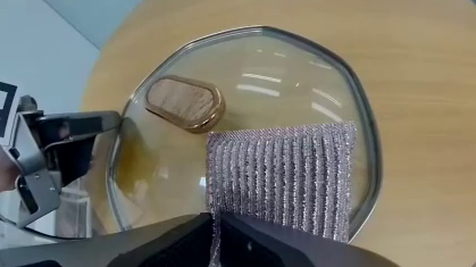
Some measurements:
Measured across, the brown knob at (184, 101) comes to 1.4 inches.
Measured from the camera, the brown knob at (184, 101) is 4.4 inches away.
